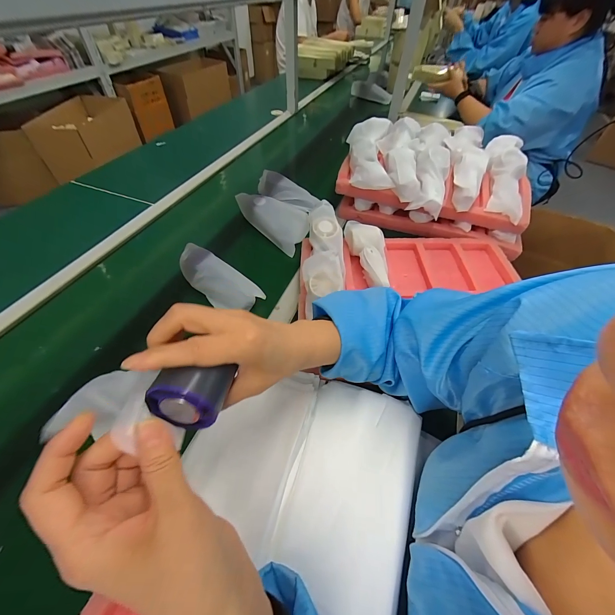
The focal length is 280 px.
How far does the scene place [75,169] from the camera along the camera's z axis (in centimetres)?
168.0

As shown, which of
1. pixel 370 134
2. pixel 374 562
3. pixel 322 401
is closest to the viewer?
pixel 374 562

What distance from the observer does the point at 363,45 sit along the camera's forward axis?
1765mm

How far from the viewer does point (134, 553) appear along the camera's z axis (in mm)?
143

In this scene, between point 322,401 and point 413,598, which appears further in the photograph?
point 322,401

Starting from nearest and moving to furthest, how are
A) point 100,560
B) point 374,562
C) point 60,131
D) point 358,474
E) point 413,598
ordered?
1. point 100,560
2. point 413,598
3. point 374,562
4. point 358,474
5. point 60,131

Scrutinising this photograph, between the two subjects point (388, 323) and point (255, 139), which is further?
point (255, 139)

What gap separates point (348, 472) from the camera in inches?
12.67

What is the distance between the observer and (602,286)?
0.190 m

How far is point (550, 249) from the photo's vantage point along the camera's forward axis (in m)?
1.062

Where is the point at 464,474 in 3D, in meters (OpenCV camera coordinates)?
(0.136, 0.145, 0.246)

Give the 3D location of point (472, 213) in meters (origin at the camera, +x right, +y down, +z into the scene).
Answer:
(0.355, -0.202, 0.608)

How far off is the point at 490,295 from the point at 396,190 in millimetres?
418

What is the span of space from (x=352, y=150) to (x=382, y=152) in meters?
0.077

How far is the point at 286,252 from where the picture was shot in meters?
0.640

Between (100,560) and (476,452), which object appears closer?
(100,560)

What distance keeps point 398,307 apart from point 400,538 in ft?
0.834

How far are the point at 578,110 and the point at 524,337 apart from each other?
1.253 m

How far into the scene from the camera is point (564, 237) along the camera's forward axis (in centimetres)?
104.1

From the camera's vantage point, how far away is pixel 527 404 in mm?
178

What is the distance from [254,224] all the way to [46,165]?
1.718 metres

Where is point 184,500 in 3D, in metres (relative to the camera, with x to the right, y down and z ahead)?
(-0.069, 0.108, 0.159)

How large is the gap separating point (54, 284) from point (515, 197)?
3.037ft
